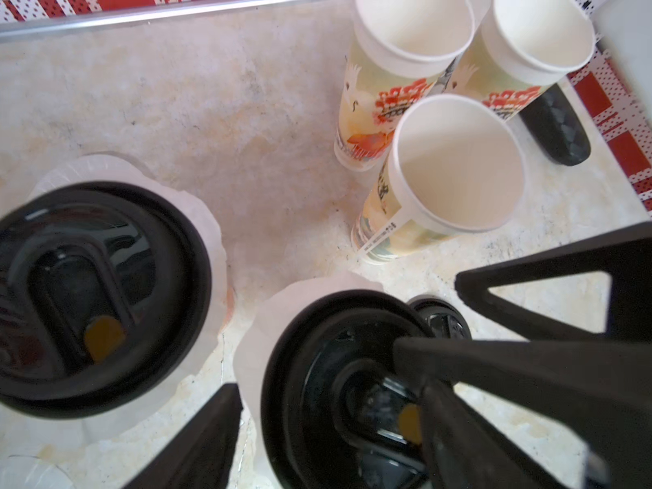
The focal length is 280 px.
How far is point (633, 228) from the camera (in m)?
0.108
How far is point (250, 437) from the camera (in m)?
0.261
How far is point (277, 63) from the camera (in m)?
0.370
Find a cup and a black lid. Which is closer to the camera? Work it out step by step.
Cup: pixel (379, 60), depth ≈ 19.4 cm
Black lid: pixel (81, 294), depth ≈ 10.3 cm
Comparison: 10.3 < 19.4
Answer: black lid
